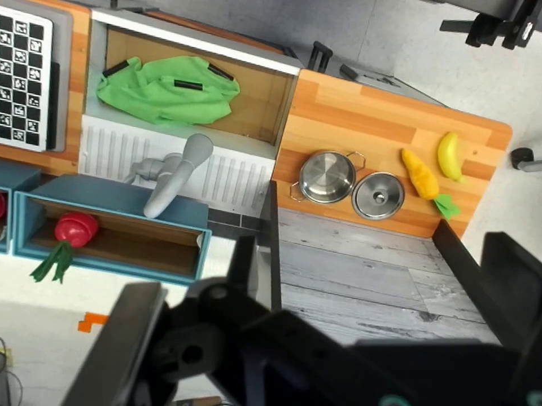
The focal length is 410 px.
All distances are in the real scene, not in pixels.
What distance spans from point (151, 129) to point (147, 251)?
21.0cm

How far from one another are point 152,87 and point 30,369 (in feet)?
5.028

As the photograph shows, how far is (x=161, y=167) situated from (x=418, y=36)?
0.929 m

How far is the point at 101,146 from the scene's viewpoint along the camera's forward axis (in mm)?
727

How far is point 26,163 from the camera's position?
0.728 metres

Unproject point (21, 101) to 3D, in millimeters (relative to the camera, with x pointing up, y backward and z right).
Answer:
(153, -657, -376)

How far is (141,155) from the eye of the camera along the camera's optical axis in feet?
2.407

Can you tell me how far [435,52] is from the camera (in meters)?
1.238

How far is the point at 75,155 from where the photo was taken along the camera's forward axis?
2.404ft

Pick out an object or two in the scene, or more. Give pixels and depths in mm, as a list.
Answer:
- yellow banana toy [449,157]: 721 mm
- steel lid [377,195]: 766 mm

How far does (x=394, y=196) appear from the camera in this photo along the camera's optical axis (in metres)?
0.762

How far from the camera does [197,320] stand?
0.110m

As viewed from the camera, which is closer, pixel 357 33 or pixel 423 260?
pixel 423 260

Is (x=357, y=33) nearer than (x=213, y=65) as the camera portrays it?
No

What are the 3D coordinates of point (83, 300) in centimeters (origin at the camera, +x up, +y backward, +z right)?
(-36.8, -161.1, -69.9)

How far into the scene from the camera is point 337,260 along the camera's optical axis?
0.664 meters

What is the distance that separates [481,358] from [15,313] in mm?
1890

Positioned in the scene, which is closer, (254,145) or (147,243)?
(147,243)
